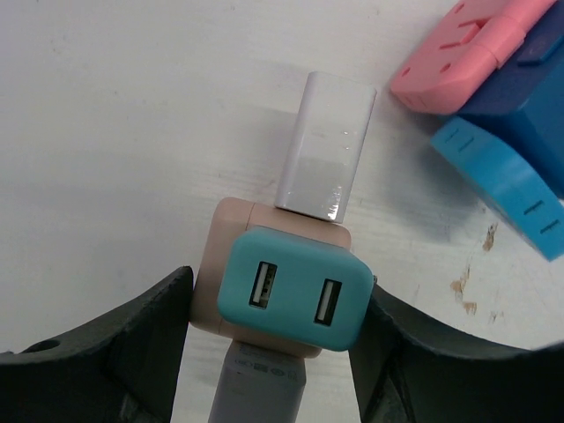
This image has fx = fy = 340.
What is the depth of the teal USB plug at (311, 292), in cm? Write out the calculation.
True span ≈ 4.3 cm
Edges: (226, 269), (366, 307)
Span in pixels = √((366 - 226)² + (307 - 269)²) = 145 px
Depth = focal length · true span / span in pixels = 340 · 4.3 / 145 = 10.1 cm
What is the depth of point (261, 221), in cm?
12.8
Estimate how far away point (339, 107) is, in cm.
13.3
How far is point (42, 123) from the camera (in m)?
0.191
